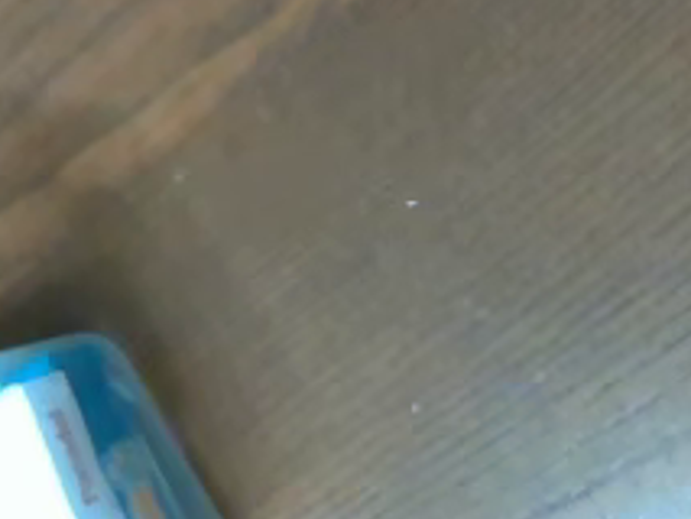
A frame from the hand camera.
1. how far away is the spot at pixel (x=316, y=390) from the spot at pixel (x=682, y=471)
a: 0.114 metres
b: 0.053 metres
a
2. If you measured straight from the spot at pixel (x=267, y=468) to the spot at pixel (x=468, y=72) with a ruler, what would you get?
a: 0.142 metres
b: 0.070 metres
a
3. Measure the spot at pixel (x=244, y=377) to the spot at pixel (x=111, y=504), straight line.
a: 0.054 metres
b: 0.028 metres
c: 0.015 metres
a
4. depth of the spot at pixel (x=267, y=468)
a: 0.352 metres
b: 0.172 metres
a
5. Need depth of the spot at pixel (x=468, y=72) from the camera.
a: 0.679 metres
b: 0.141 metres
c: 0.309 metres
c
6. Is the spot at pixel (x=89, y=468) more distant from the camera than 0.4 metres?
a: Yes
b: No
b
